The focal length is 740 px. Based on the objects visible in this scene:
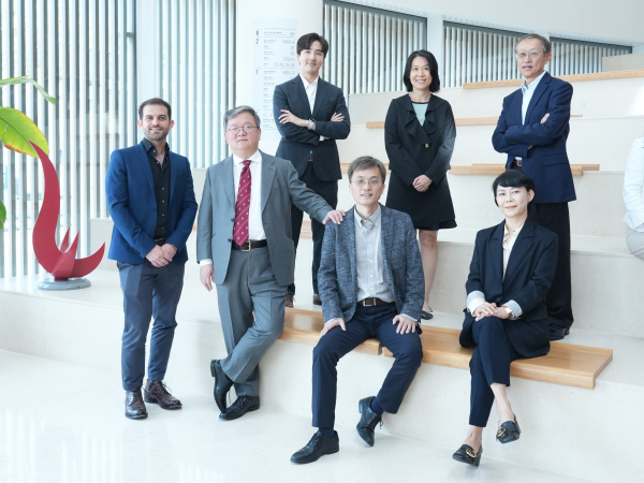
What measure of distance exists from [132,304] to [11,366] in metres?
1.18

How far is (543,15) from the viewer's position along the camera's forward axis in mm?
6559

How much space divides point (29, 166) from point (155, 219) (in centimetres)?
212

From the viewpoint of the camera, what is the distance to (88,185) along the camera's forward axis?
16.8ft

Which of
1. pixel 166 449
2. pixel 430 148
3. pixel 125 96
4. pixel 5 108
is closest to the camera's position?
pixel 166 449

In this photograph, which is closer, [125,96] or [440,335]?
[440,335]

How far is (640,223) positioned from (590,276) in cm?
38

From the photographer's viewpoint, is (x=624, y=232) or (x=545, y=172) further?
(x=624, y=232)

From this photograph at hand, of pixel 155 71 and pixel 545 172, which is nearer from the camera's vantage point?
pixel 545 172

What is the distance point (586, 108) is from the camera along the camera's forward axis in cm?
503

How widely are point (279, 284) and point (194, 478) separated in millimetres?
877

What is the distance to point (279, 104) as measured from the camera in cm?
349

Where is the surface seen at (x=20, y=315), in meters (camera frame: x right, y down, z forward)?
(-1.66, 0.41, 4.12)

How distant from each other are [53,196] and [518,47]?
8.74 feet

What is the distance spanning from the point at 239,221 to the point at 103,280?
1.92 meters

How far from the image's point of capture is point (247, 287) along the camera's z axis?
3.05 meters

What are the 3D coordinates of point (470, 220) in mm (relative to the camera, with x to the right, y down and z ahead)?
(871, -123, 4294)

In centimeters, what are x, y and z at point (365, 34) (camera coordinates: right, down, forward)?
(38, -181, 644)

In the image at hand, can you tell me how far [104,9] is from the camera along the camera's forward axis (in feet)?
16.8

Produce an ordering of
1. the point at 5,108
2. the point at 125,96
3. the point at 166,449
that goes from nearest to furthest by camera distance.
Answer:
1. the point at 166,449
2. the point at 5,108
3. the point at 125,96

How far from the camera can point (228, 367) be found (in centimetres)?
308

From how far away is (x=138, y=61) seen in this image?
531 centimetres

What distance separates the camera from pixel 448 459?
8.62 feet
